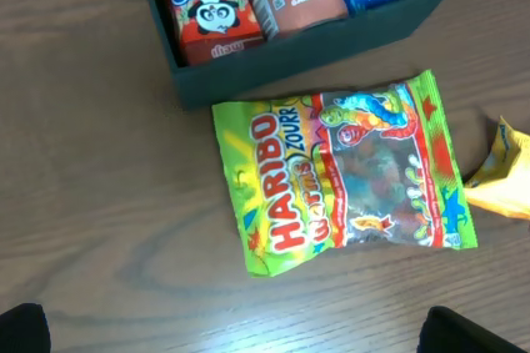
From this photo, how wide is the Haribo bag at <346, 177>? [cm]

I'd say 11.9cm.

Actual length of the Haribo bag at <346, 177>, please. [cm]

Looks like 17.6cm.

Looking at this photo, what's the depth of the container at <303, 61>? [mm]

It's 318mm away.

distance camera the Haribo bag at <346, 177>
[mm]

The Haribo bag at <346, 177> sits about 298mm away.

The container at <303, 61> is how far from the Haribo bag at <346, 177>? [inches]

Around 3.9in, point to point.

